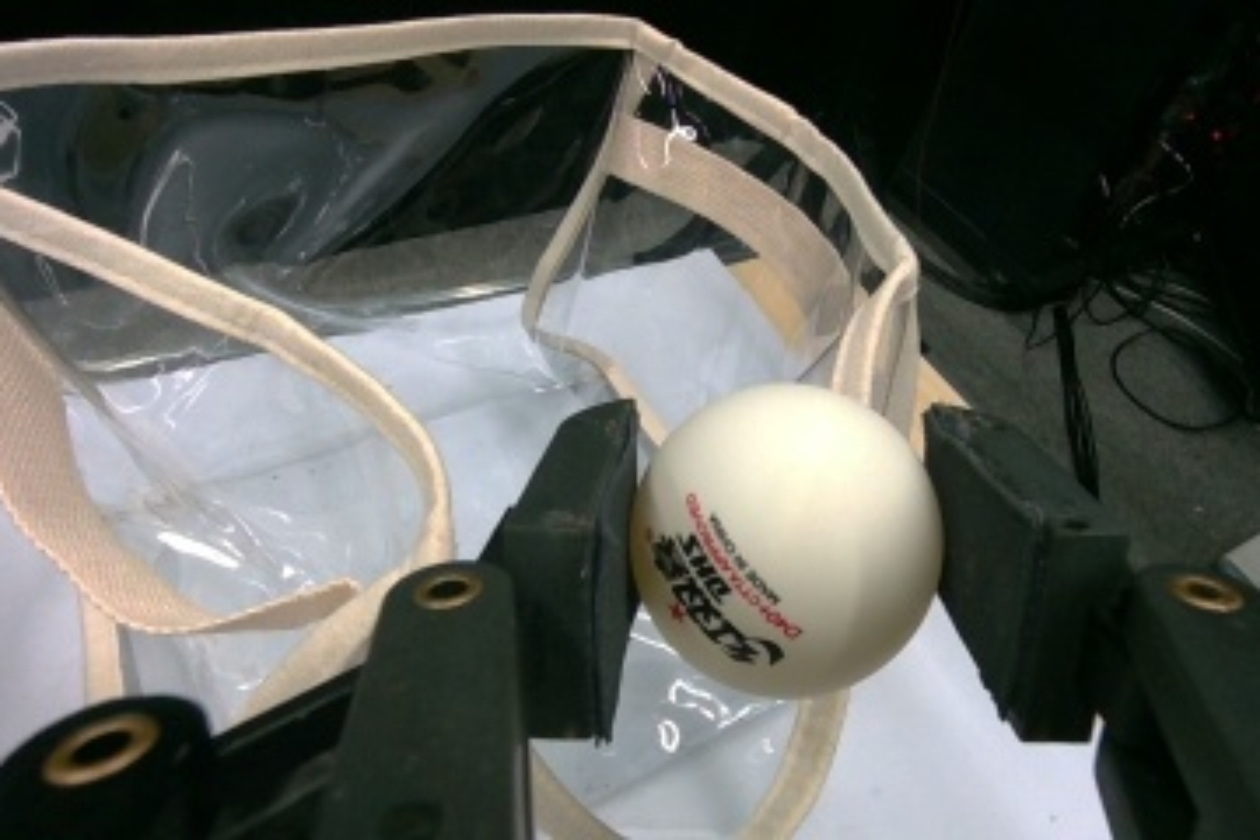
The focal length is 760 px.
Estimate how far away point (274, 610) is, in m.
0.17
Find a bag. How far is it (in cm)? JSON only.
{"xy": [362, 243], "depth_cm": 28.5}
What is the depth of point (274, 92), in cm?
22.6
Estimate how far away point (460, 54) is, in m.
0.26
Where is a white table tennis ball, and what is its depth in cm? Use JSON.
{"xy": [785, 505], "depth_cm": 8.4}
